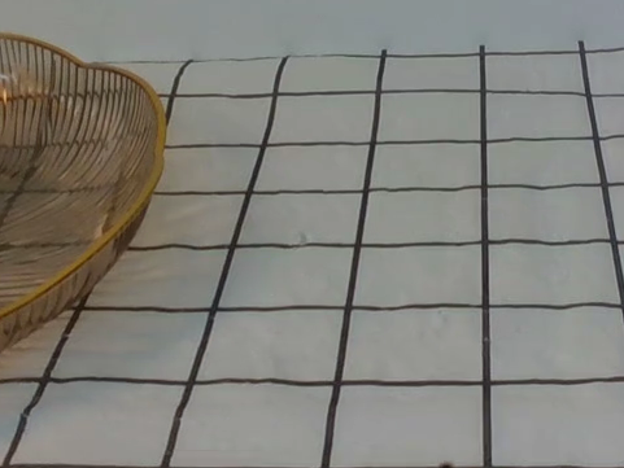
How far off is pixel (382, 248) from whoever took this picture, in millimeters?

437mm

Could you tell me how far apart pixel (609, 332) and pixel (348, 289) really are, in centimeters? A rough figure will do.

9cm

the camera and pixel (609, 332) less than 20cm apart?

Nope

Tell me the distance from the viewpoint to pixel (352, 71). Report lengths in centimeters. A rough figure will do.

56cm

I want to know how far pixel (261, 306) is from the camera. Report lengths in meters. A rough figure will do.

0.41m

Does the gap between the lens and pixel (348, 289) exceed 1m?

Nope

